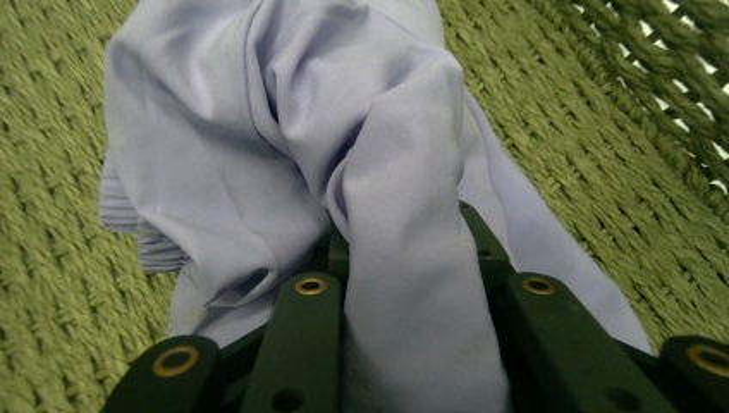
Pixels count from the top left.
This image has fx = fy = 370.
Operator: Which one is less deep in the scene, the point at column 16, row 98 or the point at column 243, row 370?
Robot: The point at column 243, row 370
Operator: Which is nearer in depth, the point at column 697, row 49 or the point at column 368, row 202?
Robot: The point at column 368, row 202
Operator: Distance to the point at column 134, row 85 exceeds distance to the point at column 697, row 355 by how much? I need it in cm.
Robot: 3.3 centimeters
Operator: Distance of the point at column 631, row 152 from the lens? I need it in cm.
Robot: 13.4 centimeters
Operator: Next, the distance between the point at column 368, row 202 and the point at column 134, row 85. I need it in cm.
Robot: 6.7 centimeters
